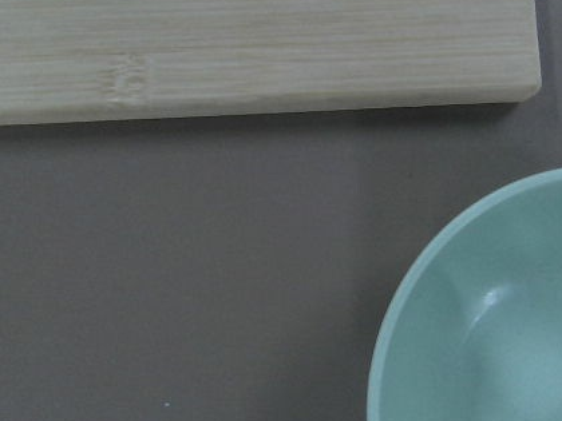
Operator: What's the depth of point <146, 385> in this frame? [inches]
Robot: 8.7 inches
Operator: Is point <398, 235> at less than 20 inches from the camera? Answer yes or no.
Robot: Yes
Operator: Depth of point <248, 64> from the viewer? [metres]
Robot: 0.214 metres
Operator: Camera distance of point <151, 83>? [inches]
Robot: 8.4 inches
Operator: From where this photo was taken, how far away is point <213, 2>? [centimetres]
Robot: 21.5 centimetres
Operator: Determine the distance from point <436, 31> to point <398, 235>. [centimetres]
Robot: 7.4 centimetres
